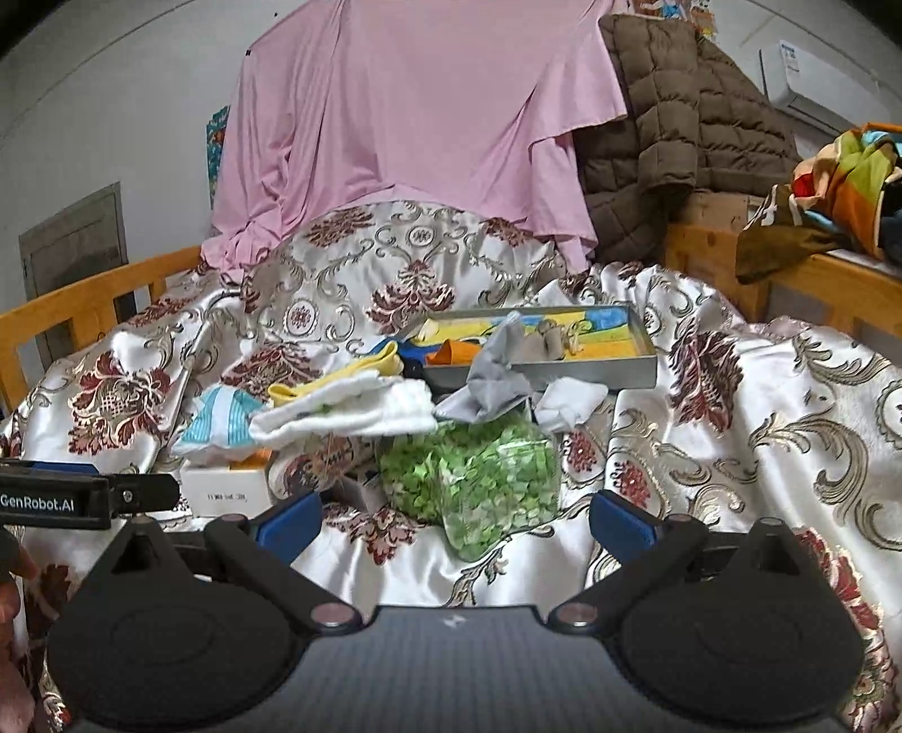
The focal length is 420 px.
Estimate the white towel at (371, 405)'s real width, not how big it looks in the image.
A. 2.5 inches
B. 1.5 inches
B. 1.5 inches

Which sits further from the lens, the white towel at (371, 405) or the grey tray?
A. the grey tray
B. the white towel
A. the grey tray

distance from the white towel at (371, 405) to the grey tray at (634, 372)?
A. 2.9 inches
B. 5.7 inches
C. 11.3 inches
D. 22.3 inches
C. 11.3 inches

